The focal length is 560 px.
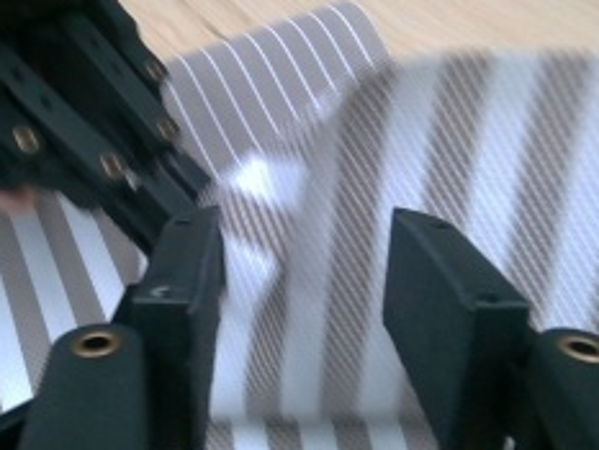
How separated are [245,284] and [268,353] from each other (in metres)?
0.026

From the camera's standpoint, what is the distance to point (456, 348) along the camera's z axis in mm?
79

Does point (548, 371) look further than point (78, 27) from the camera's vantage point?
No

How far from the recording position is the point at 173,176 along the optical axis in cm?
17.0

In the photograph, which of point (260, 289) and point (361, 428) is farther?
point (361, 428)

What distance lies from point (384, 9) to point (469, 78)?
23.7 cm

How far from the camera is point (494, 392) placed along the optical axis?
0.078 m

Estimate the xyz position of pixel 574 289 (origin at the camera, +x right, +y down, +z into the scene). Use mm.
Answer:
(80, 19, 172)

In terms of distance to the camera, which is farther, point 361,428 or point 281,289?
point 361,428

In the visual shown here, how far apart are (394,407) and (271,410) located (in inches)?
1.61

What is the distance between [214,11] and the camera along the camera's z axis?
37.2cm

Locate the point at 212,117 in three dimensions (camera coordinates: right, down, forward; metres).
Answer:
(-0.044, -0.055, 0.279)

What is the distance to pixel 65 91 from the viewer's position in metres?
0.175

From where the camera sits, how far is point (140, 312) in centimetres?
7.2

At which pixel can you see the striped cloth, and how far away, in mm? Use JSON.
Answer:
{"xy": [528, 145], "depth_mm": 162}

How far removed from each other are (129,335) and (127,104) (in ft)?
0.387

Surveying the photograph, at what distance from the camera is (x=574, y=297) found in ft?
0.566

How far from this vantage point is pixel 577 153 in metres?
0.163
